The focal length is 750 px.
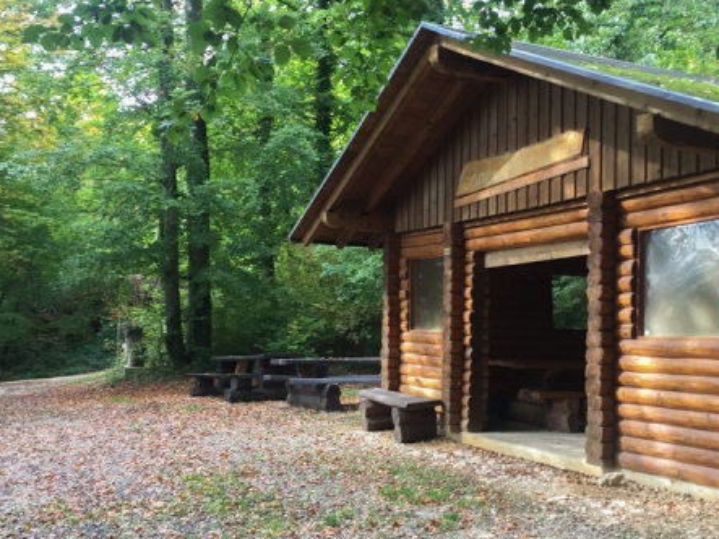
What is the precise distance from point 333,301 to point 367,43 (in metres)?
15.6

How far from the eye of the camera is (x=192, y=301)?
20.9 meters

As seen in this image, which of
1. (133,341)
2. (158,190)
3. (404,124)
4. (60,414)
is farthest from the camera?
(133,341)

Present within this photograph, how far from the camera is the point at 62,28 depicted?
4.74m

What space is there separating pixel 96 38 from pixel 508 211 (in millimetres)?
6234

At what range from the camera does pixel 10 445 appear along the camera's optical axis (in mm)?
11552

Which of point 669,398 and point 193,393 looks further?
point 193,393

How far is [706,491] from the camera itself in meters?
6.81

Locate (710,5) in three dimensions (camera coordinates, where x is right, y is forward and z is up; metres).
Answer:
(9.25, 19.56, 6.96)

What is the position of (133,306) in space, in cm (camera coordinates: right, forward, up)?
(-730, 2458, -119)

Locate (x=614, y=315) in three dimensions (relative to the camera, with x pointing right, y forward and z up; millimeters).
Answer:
(2824, 8174, -512)

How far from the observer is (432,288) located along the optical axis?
38.9ft

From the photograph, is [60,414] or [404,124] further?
[60,414]

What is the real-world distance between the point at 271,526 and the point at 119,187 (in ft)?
45.7

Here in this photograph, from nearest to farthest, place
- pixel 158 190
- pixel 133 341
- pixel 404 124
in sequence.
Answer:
pixel 404 124 → pixel 158 190 → pixel 133 341

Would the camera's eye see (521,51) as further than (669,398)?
Yes

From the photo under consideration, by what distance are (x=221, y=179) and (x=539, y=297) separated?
34.0 ft

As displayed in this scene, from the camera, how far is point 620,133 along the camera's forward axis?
315 inches

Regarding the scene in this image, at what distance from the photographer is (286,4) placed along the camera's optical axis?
23.8 metres

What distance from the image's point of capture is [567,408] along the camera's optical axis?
10738 millimetres

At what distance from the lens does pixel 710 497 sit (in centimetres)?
676

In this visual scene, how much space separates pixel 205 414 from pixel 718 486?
10.0m

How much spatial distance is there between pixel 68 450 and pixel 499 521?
23.0ft
